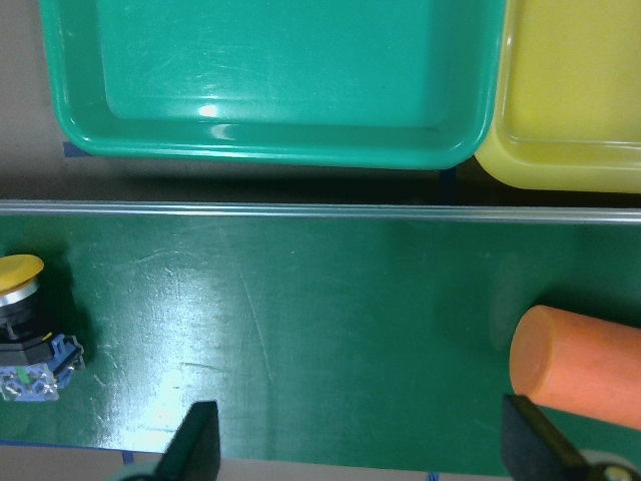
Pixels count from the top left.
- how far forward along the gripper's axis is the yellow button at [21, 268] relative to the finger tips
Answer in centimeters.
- around 8.4 centimeters
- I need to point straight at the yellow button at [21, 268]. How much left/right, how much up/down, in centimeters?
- left: 16.8 centimeters / up: 3.4 centimeters
